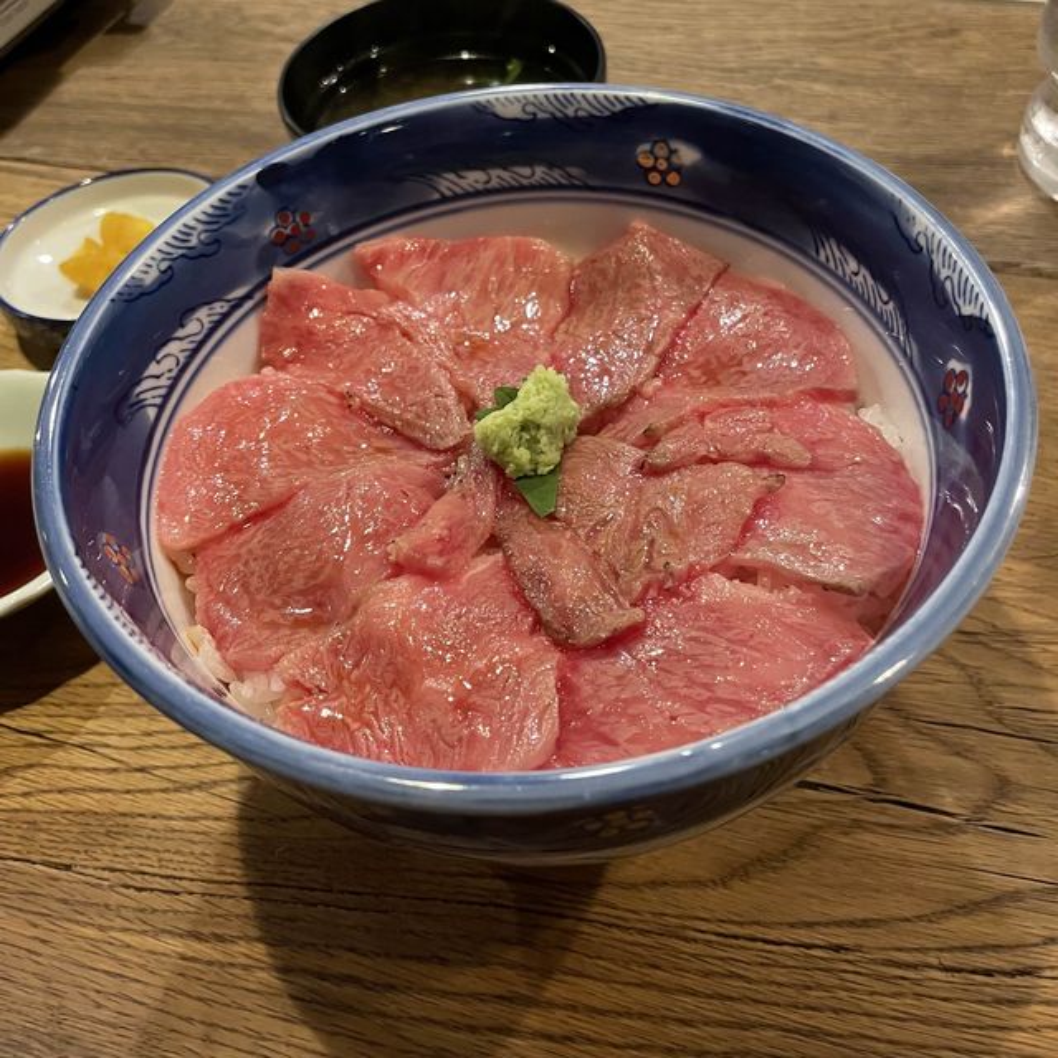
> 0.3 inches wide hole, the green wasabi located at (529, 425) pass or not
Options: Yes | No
No
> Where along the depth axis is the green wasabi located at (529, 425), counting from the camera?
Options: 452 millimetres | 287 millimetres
287 millimetres
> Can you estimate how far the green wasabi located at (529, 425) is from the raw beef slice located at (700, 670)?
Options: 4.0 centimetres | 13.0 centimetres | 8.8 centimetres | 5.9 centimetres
5.9 centimetres
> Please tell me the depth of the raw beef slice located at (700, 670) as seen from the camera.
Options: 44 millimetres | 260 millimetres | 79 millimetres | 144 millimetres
260 millimetres
